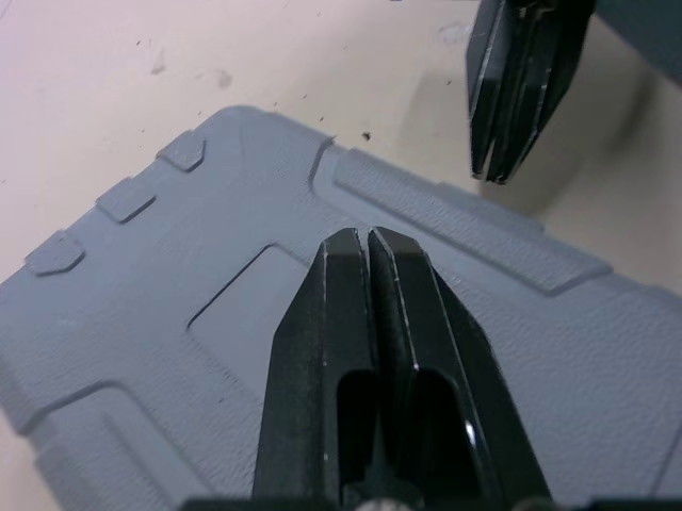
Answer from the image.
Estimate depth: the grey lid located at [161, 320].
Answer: 4.3in
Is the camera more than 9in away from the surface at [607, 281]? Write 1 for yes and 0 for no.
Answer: 0
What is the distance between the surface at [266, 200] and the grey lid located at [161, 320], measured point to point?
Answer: 1.8in
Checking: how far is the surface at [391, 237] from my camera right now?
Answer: 3.4in
